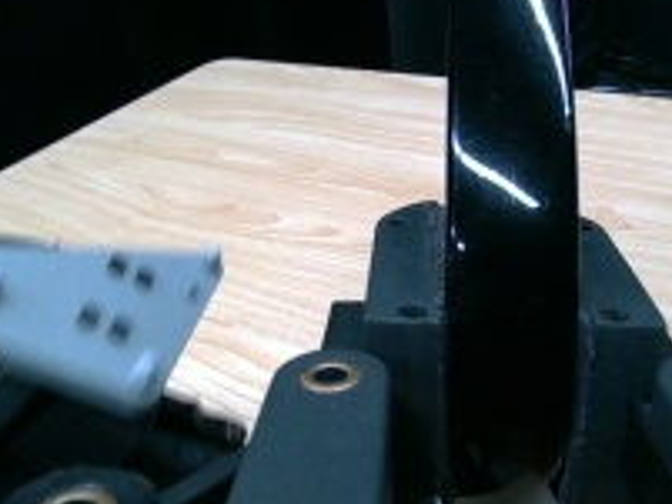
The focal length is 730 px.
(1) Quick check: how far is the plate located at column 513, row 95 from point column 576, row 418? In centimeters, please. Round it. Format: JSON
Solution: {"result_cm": 4}
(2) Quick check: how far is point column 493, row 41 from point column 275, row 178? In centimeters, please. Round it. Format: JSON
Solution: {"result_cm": 46}
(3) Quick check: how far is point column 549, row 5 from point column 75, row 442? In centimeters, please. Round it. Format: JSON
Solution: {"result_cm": 15}
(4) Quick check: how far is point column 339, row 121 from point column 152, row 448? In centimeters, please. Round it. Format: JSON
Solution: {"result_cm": 41}
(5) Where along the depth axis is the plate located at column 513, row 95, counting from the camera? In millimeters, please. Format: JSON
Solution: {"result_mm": 76}
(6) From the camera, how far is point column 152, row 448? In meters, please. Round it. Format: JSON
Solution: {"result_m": 0.22}
